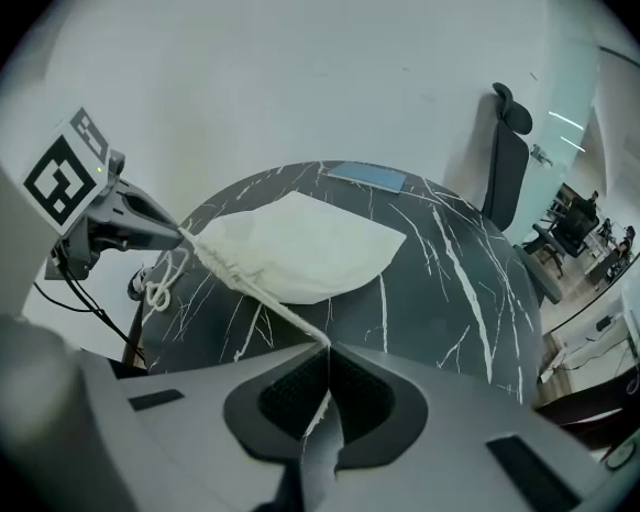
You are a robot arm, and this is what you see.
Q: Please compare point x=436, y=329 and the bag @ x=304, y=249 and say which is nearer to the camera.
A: point x=436, y=329
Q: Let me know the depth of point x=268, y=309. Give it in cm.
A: 18.8 cm
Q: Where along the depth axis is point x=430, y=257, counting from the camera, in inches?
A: 9.4 in
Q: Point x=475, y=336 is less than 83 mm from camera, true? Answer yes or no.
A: no
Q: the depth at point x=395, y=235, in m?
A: 0.274 m
